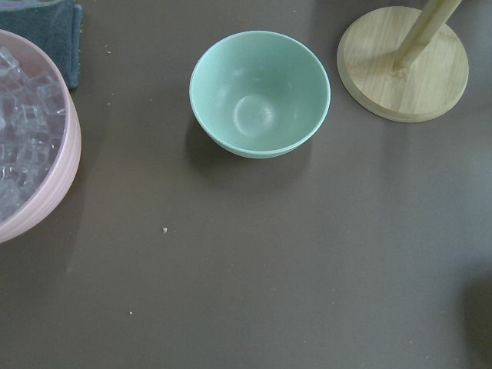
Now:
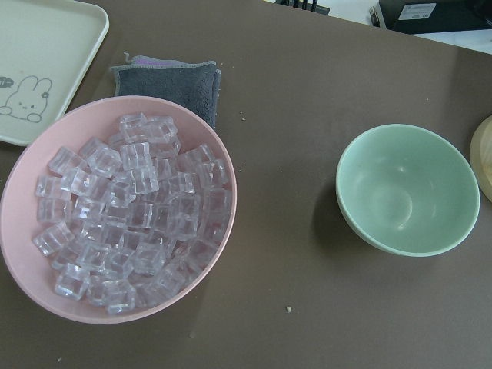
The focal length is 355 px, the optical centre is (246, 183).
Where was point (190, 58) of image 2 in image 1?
out of view
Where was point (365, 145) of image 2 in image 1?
[220, 56]
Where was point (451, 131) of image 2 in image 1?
[319, 39]
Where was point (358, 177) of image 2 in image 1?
[222, 91]
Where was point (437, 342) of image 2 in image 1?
[309, 237]
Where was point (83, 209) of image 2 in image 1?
out of view
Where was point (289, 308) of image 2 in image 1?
[165, 229]
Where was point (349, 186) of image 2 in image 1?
[211, 100]
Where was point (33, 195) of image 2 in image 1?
out of view
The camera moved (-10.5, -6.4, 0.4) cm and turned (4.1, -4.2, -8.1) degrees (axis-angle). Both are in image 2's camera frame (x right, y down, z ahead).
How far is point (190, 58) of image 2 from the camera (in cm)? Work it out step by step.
Match in image 1: out of view, so can't triangulate
Depth by eye ≈ 46.7 cm
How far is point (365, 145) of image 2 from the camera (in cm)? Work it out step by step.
Match in image 1: (220, 56)
Lens distortion: small
Without the rotation = (220, 56) rotated by (-4.1, 4.2, 8.1) degrees = (262, 84)
Shift in x = 262 - 365 = -103 px
Pixels from centre = 262 - 246 = 16 px
Depth = (focal length · move right - pixels from centre · move ahead) / shift = (355 · (-10.5) - 16 · 0.4) / (-103) = (-3727.5 - 6.4) / (-103) = -3733.9 / (-103) = 36.3 cm
